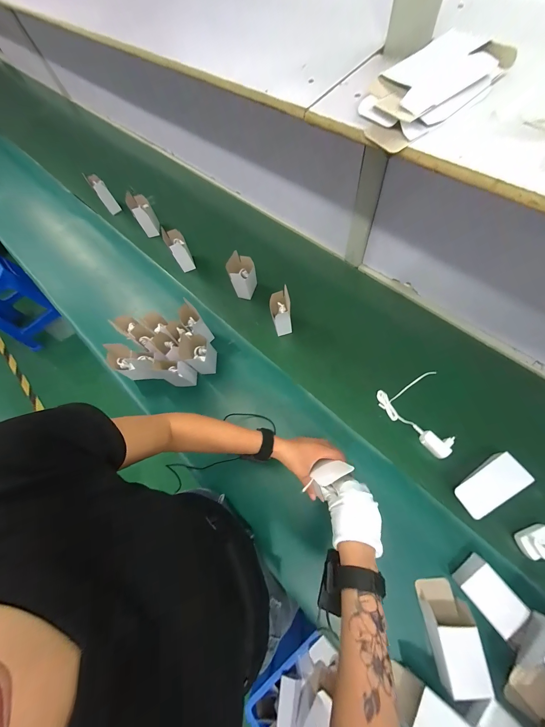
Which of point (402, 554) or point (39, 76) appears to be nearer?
point (402, 554)

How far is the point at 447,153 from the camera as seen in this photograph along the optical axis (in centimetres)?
31.8

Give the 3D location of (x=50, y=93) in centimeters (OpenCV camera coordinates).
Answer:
(-138.5, -168.3, 161.8)

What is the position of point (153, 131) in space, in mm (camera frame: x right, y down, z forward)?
(-533, -1042, 1165)

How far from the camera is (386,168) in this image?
54.6 cm

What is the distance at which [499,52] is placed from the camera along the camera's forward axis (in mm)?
339

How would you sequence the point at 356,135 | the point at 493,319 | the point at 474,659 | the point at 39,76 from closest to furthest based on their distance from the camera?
the point at 356,135
the point at 474,659
the point at 493,319
the point at 39,76

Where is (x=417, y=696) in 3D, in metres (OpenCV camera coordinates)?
(0.233, 0.536, 0.418)

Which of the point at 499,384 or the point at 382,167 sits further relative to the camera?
the point at 499,384

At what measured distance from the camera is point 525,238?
564 mm

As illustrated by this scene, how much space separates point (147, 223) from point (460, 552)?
1291mm

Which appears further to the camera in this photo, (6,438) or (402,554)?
(402,554)

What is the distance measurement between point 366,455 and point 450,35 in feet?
2.372

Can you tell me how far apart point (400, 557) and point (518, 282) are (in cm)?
68.2

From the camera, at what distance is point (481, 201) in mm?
551

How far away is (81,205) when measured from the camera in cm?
118.4

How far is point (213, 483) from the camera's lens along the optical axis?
0.703 metres

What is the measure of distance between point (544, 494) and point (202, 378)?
0.814m

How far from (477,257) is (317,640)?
1.153 m

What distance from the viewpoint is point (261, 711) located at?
0.735m

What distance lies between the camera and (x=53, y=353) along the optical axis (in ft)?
6.613

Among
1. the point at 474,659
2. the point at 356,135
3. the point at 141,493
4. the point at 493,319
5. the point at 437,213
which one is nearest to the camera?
the point at 141,493

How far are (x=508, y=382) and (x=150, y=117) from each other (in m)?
1.620
